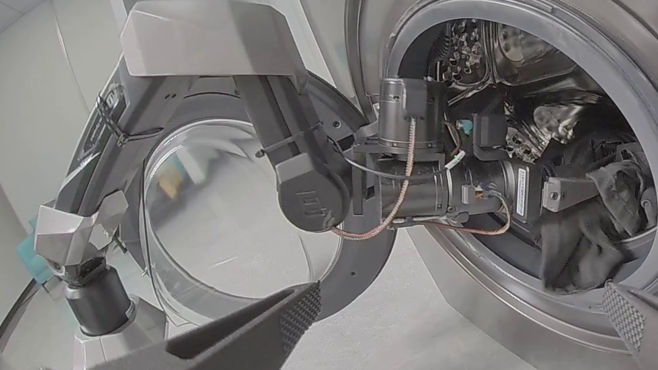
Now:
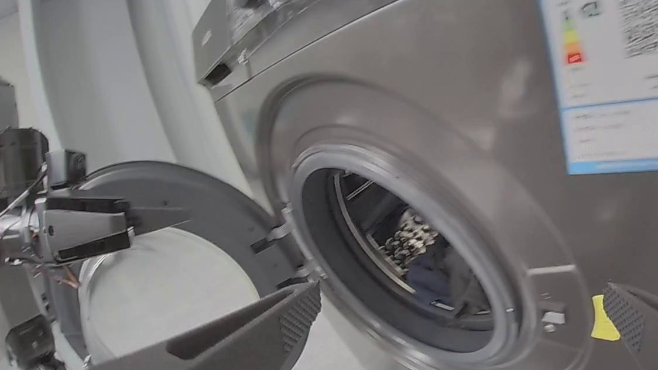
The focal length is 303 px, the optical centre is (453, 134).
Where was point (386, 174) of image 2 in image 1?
[534, 11]
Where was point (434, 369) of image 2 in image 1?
[525, 303]
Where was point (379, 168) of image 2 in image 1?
[525, 5]
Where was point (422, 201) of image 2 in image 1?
[588, 50]
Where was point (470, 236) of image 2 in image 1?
[656, 104]
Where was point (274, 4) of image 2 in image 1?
out of view
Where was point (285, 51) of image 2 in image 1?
out of view
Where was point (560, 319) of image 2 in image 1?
out of view
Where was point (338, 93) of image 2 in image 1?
out of view
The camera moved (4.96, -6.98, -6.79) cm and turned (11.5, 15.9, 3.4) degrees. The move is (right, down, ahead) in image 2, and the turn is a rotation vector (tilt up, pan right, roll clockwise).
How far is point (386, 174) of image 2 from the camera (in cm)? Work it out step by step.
Same point in image 1: (534, 11)
Lens distortion: too large to triangulate
Depth ≈ 24.8 cm
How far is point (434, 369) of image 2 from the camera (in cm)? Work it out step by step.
Same point in image 1: (525, 303)
Lens distortion: too large to triangulate
Depth ≈ 38.9 cm
